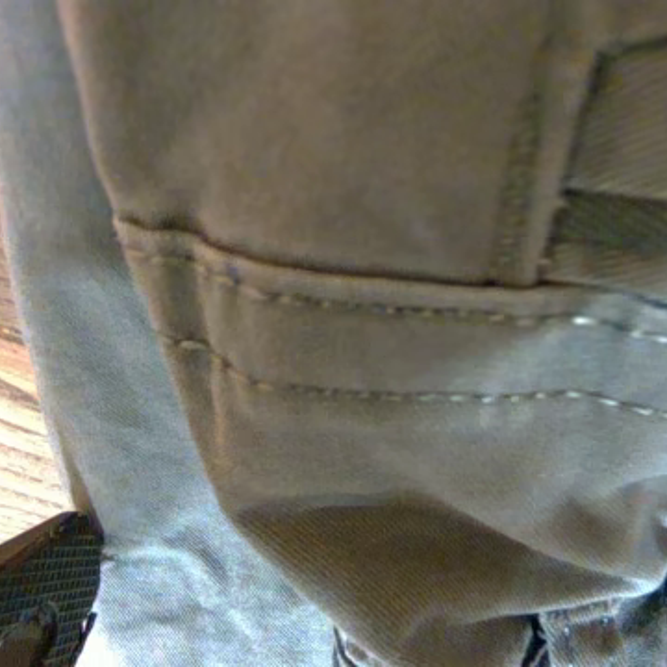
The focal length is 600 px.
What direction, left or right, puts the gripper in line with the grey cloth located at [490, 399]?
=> right
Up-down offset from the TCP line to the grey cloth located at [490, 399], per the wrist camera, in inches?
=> Shift 1.1 inches up to line up.
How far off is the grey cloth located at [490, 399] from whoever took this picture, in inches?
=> 3.3 inches, roughly.
